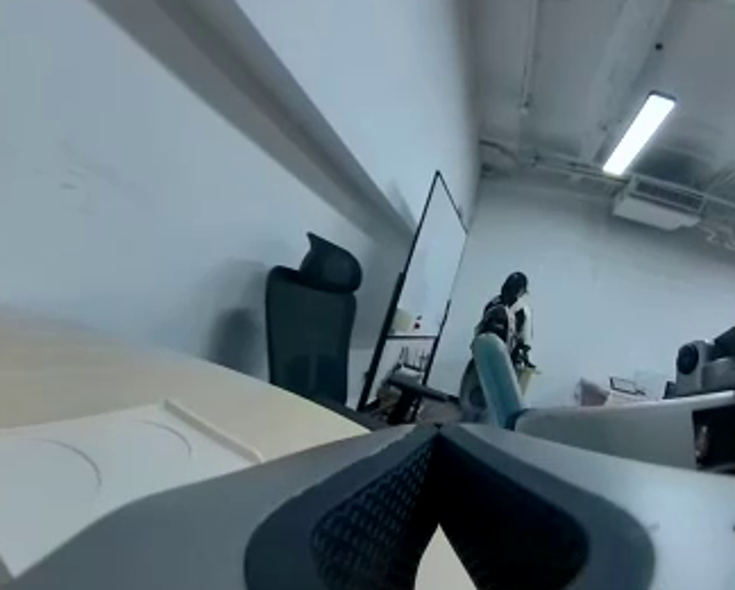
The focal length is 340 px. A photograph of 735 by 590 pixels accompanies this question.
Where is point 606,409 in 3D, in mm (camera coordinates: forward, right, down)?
(118, 96, 51)

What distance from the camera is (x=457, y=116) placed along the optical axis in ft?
7.834

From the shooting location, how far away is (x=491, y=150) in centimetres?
366.0

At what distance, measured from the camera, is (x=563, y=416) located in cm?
12.7

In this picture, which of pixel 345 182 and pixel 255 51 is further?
pixel 345 182

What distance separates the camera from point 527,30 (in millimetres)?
1797

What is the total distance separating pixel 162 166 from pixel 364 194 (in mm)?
1067

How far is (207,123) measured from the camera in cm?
83.2

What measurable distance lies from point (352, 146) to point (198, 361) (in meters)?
0.902

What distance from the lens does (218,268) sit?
1.075 metres

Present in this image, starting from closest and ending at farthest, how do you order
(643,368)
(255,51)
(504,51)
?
(255,51), (504,51), (643,368)

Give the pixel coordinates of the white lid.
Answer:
(57, 470)

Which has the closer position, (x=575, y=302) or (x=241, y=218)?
(x=241, y=218)

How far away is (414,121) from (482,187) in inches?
112.28

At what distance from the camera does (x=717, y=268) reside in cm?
308.7

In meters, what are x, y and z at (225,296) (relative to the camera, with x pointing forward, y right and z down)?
(1.138, -0.471, 0.010)

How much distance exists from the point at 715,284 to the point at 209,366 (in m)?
5.396

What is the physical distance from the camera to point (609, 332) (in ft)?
11.602
